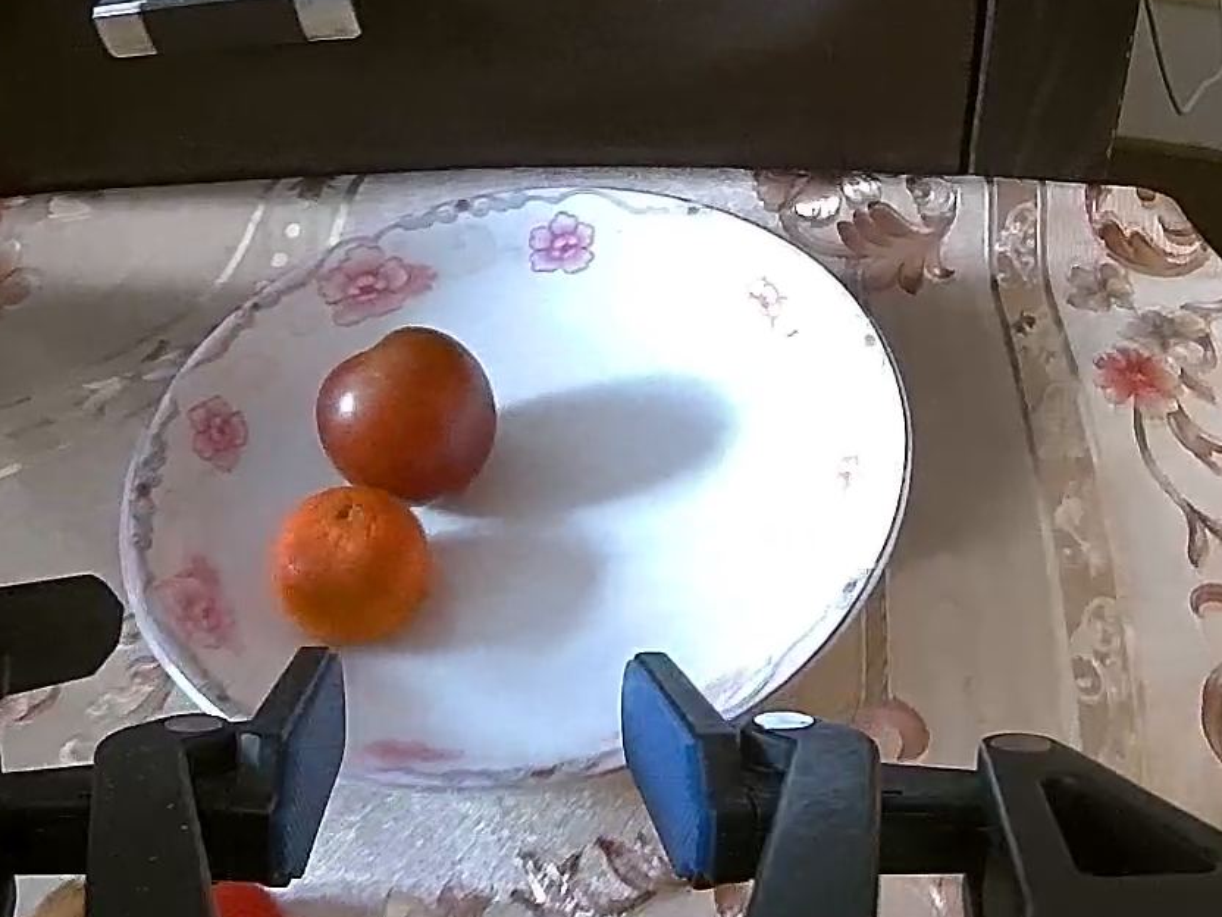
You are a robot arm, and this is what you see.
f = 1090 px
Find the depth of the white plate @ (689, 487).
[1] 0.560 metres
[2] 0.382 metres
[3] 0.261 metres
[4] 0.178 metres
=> [3] 0.261 metres
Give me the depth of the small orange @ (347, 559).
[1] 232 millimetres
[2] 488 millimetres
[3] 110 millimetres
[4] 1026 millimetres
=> [1] 232 millimetres
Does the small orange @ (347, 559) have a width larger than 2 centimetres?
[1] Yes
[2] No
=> [1] Yes
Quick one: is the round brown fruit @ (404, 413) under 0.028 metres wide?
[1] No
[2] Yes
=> [1] No
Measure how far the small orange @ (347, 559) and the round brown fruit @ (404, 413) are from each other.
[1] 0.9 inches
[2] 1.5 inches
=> [2] 1.5 inches
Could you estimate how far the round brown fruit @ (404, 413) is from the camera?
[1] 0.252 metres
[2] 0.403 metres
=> [1] 0.252 metres
